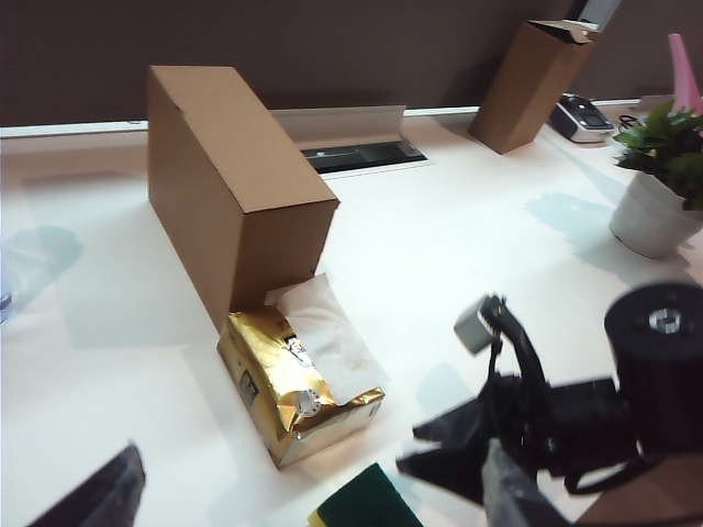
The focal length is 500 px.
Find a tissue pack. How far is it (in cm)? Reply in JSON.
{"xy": [287, 395], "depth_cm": 41.8}
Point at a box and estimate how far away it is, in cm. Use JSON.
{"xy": [245, 209], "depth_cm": 39.3}
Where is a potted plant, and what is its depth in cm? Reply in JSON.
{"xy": [657, 214], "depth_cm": 86.4}
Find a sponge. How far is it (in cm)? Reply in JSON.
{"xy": [369, 502], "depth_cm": 40.5}
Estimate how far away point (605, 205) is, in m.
1.037
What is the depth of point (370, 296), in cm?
62.1
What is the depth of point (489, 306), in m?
0.342
